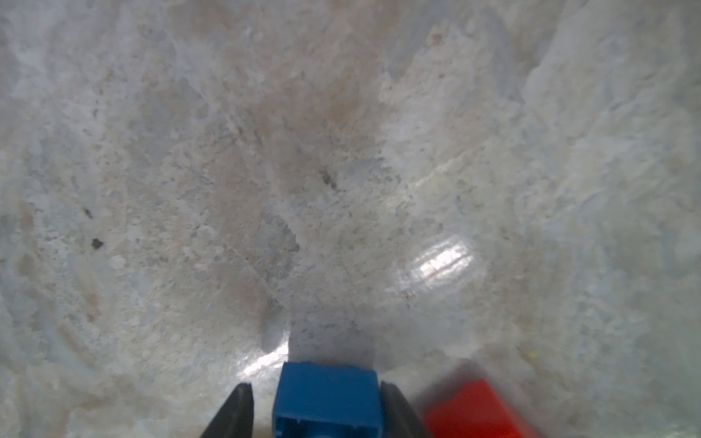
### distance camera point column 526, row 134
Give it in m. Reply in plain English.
From the lens, point column 526, row 134 is about 0.083 m away.

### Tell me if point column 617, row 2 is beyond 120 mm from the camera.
no

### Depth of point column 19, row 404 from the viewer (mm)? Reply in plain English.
The camera is separated from point column 19, row 404 by 107 mm.

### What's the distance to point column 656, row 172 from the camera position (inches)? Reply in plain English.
Point column 656, row 172 sits 3.4 in from the camera.

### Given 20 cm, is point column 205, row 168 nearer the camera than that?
yes

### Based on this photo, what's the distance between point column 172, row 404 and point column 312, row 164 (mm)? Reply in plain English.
Taking depth into account, point column 172, row 404 and point column 312, row 164 are 106 mm apart.

